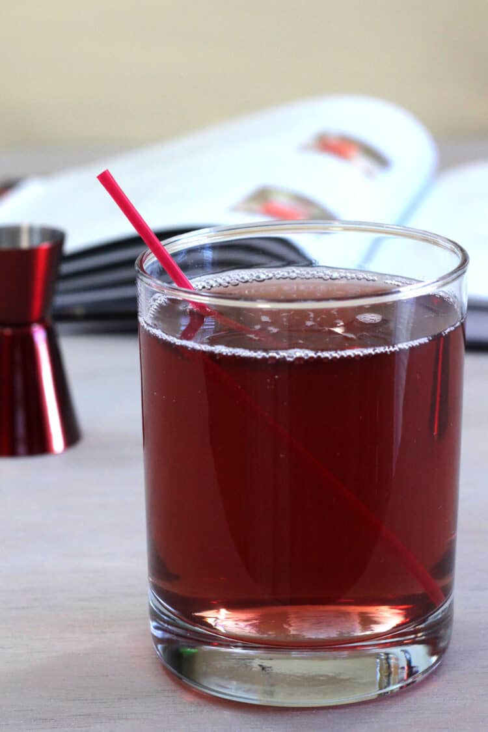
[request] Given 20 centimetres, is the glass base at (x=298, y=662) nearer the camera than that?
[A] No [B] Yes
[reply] A
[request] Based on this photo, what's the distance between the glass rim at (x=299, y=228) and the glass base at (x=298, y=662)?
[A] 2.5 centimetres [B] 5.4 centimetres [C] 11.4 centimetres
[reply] C
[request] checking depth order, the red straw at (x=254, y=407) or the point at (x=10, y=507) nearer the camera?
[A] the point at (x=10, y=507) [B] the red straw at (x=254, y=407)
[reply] B
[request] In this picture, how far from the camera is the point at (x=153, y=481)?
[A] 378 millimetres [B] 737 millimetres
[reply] A
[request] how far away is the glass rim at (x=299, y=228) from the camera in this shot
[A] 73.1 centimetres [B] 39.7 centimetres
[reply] B
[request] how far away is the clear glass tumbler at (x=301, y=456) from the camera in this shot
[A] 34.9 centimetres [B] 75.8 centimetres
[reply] A
